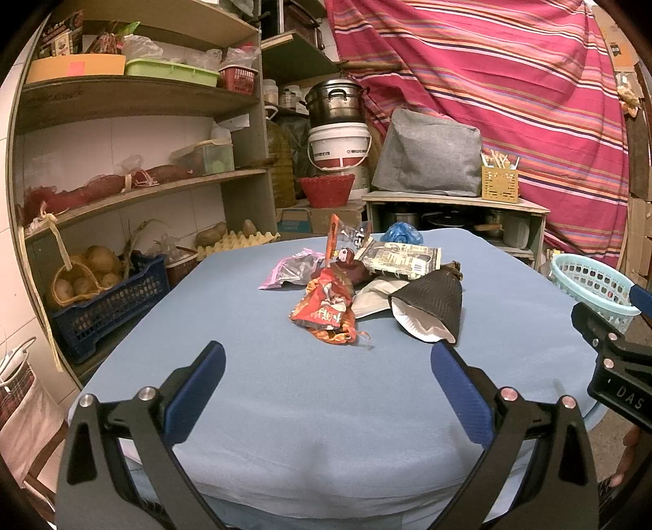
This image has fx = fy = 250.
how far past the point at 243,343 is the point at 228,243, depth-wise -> about 61.2 cm
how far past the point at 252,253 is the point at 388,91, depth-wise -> about 45.1 cm
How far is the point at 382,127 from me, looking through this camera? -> about 117.8 cm
